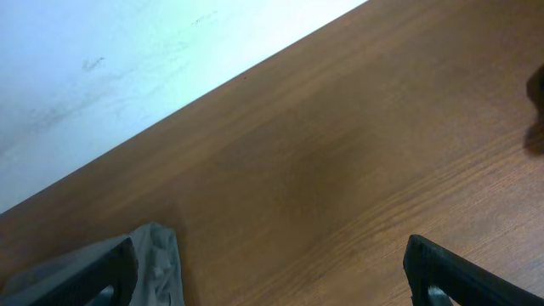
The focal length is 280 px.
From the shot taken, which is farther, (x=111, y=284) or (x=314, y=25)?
(x=314, y=25)

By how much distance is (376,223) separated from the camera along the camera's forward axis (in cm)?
38.2

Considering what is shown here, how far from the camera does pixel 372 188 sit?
40.7 cm

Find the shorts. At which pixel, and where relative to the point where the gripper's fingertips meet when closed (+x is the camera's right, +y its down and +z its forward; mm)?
(157, 256), offset (-167, 115, 303)

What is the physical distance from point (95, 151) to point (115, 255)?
0.59 m

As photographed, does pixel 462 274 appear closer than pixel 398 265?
Yes

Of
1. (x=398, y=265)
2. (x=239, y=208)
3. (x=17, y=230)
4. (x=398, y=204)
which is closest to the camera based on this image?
(x=398, y=265)

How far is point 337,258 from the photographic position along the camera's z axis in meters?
0.37

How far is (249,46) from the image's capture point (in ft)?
1.82

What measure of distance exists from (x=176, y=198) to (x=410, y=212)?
37.6 cm

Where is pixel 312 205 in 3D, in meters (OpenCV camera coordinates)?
(0.059, 0.078, 0.418)

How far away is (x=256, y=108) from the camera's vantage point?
0.54 metres

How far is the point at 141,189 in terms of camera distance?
1.690ft

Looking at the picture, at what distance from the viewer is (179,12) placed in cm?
45.0

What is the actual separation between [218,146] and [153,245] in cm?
19.9

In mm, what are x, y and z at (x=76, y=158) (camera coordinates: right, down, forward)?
(-405, 10, 562)

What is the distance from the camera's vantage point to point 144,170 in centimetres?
53.4

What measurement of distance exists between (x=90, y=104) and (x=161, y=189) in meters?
0.20
